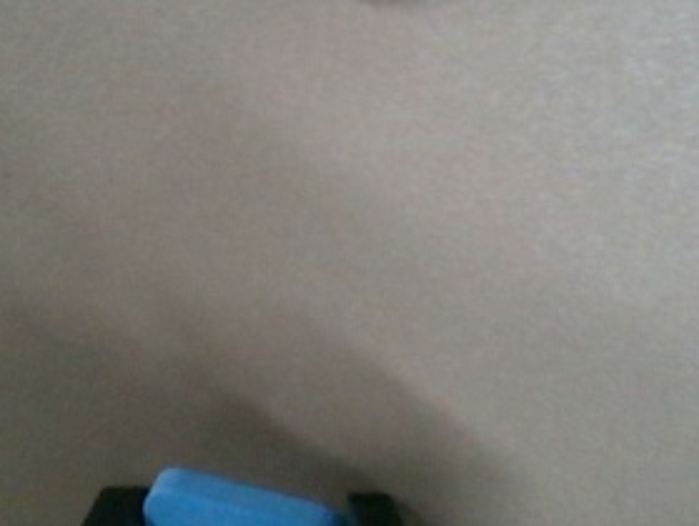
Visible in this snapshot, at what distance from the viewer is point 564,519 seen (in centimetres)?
15.5

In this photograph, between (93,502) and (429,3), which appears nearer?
(429,3)

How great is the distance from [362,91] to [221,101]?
0.066 feet

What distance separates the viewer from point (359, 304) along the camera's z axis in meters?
0.146

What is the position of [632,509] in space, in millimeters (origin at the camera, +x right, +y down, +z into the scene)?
(44, 38, 154)

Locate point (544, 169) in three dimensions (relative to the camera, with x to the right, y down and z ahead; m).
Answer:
(0.028, -0.014, 0.141)

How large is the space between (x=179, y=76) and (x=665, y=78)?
6.9 centimetres

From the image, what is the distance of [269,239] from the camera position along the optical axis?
5.67 inches

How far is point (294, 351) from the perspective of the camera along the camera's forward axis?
14.8cm

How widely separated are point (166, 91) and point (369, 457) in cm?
6.4

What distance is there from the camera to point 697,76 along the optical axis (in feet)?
0.449

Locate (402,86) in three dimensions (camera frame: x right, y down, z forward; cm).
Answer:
(0.7, -2.5, 13.8)

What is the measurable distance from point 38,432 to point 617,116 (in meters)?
0.100

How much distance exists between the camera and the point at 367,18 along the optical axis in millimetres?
135

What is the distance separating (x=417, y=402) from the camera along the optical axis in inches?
5.91

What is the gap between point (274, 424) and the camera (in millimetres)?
152

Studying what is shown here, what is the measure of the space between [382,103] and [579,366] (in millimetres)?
50

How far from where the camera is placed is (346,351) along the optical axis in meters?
0.148
